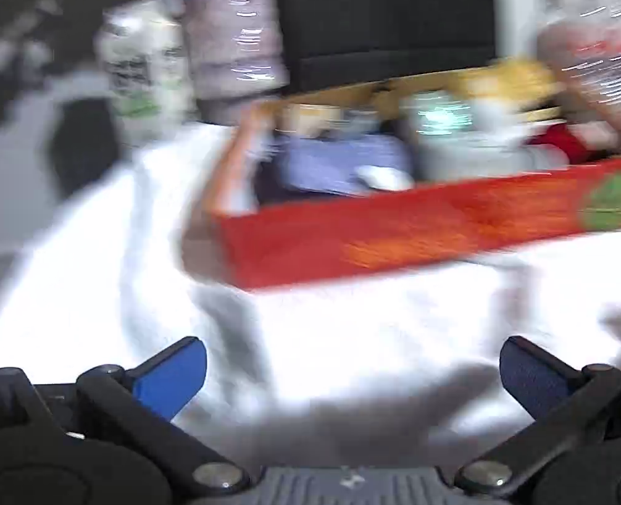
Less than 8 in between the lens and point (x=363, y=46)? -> No.
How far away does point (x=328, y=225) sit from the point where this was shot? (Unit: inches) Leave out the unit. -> 11.3
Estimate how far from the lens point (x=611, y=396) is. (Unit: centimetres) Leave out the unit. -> 7.5
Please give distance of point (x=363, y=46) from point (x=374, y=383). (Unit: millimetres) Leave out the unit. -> 394
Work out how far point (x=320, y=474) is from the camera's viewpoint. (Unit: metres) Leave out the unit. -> 0.063
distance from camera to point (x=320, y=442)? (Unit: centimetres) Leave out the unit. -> 19.3
